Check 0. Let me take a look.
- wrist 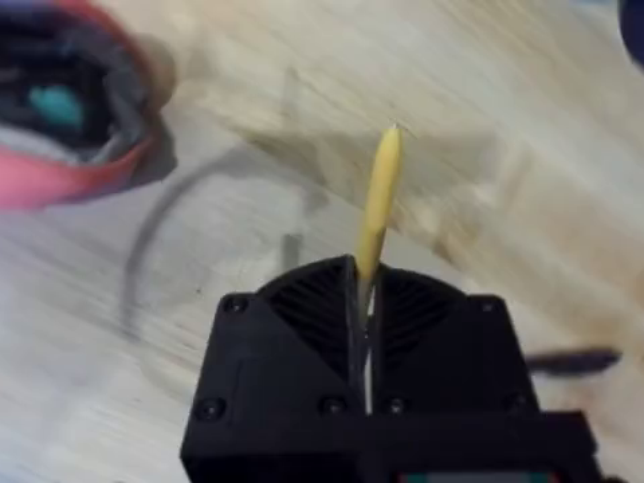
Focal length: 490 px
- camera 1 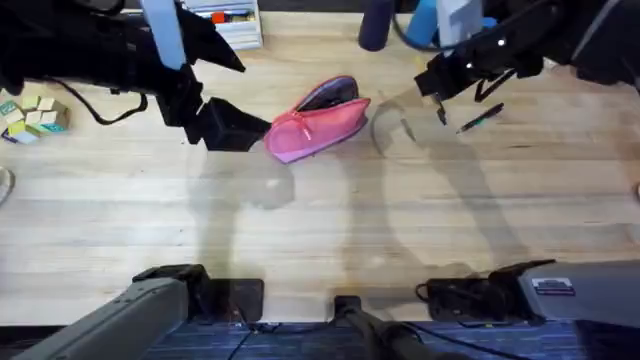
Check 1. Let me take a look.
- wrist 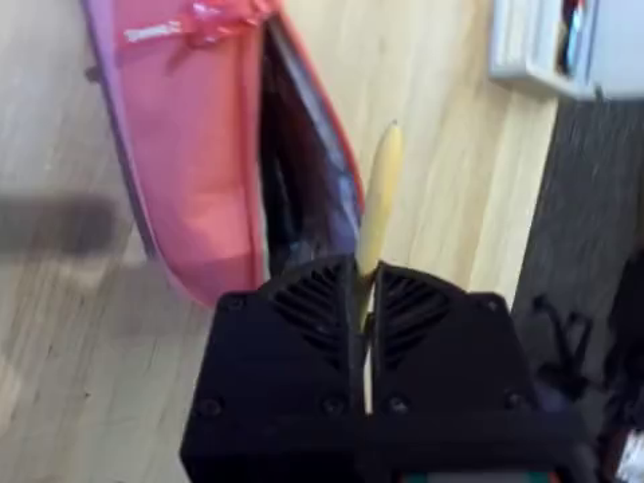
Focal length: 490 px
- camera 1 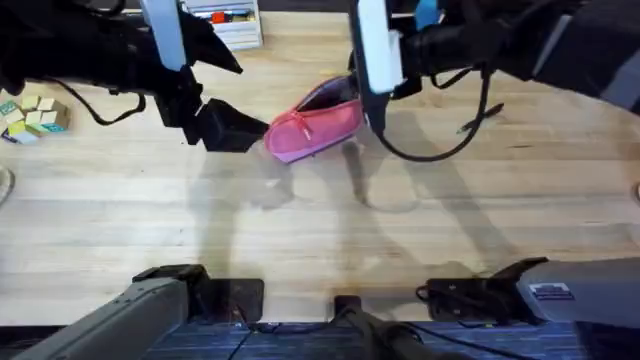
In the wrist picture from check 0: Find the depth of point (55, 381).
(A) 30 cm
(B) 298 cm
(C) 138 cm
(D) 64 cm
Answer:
(A)
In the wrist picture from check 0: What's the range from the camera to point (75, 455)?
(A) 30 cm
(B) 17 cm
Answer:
(A)
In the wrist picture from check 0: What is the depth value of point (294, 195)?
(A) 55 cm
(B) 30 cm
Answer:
(B)
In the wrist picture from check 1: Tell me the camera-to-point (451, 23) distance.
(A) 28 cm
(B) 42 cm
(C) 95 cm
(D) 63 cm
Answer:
(B)
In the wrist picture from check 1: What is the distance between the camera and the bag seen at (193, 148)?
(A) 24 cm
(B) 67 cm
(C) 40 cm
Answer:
(A)
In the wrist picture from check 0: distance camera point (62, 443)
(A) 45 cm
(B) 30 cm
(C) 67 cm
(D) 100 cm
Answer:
(B)
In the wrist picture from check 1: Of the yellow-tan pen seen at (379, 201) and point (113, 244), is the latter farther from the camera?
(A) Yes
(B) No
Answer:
(A)
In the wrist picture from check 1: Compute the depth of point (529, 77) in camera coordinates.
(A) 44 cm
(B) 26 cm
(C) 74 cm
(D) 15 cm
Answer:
(A)
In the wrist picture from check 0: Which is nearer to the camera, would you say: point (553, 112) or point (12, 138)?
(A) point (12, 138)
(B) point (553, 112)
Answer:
(A)
